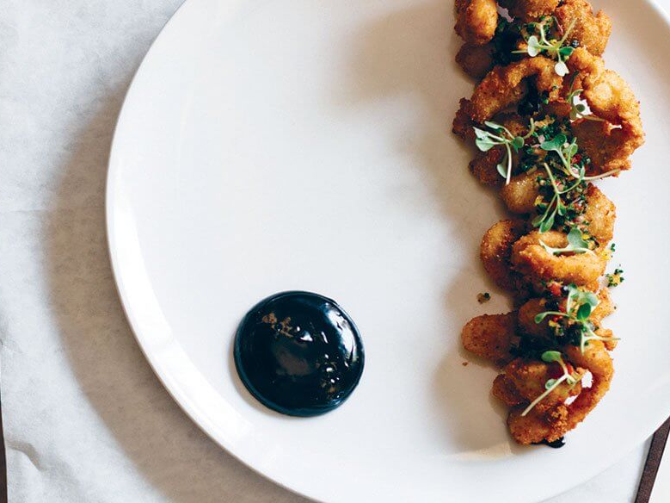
Please tell me the depth of the fried clam near (605, 114) as seen from the camera.
A) 84.3 centimeters B) 142.1 centimeters C) 50.0 centimeters
C
Estimate how far from the lens the spot at (144, 264) is.
A) 51.5 centimeters B) 97.0 centimeters
A
Depth reading at the small green sprout near (578, 314)?
A) 94.3 centimeters B) 183.5 centimeters C) 48.4 centimeters
C
Estimate, in the real 3D scene, the distance from the dark sauce dollop near (298, 353) to the small green sprout near (578, 314).
A) 12.0 centimeters B) 4.7 centimeters C) 7.5 centimeters D) 3.0 centimeters
A
Work out how far the spot at (294, 228) is from the fried clam near (605, 114).
A) 20.1 centimeters B) 14.3 centimeters
B
Find the distance between the spot at (144, 264) and the spot at (282, 207).
A) 6.6 centimeters B) 11.2 centimeters
A
